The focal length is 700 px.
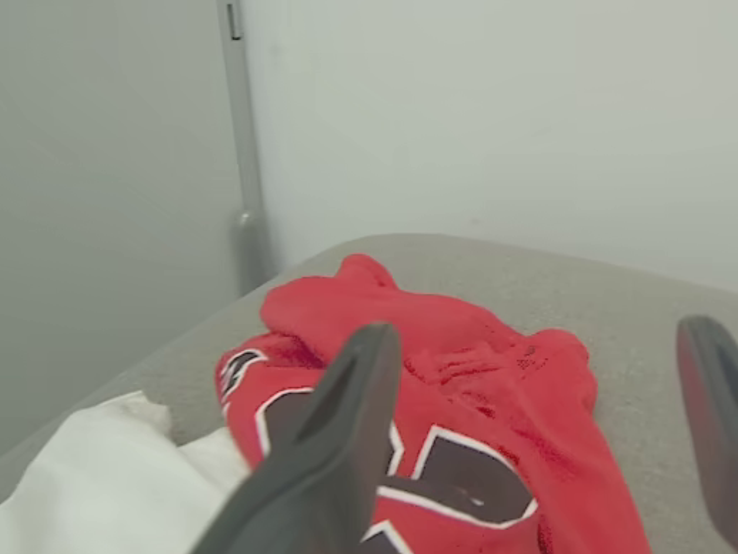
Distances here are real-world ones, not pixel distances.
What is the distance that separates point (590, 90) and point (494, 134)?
0.373 ft

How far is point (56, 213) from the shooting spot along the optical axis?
716 millimetres

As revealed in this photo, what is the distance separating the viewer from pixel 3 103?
65.2cm

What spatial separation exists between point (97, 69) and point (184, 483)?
54.1 cm

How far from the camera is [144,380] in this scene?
406 millimetres

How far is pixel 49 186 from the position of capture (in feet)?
2.303

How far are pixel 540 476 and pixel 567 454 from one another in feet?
0.080

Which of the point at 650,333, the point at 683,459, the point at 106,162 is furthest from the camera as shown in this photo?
the point at 106,162

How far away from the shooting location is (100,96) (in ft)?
2.358

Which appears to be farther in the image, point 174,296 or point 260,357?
point 174,296

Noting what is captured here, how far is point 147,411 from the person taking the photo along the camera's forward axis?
1.092 feet

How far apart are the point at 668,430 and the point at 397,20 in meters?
0.542

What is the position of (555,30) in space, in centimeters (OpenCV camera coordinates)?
(16.9, -23.1, 63.4)

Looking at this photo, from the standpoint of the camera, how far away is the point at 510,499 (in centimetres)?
22.7

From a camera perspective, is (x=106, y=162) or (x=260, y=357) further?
(x=106, y=162)

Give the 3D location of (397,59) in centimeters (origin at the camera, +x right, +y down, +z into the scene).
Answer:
(3.0, -22.5, 74.2)

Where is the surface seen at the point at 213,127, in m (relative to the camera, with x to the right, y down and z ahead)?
(-0.162, -0.162, 0.835)

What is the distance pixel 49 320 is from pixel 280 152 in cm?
30.0

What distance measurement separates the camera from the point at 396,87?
75.6 cm

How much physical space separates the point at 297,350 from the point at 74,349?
51.3 centimetres

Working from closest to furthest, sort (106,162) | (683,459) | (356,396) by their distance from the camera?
(356,396) < (683,459) < (106,162)

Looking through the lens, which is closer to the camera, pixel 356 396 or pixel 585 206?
pixel 356 396

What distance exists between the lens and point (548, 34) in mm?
641
